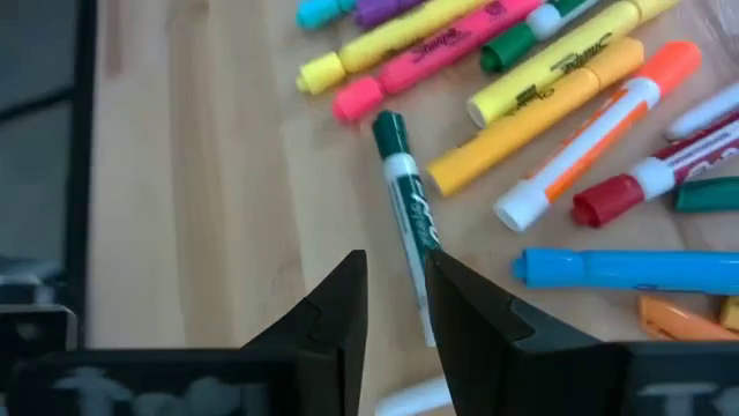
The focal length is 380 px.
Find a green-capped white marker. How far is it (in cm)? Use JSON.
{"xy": [411, 208], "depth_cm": 17.8}
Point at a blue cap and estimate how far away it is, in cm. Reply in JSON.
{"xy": [316, 19], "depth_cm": 23.1}
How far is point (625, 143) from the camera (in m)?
0.18
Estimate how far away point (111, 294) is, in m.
0.22
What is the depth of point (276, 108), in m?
0.23
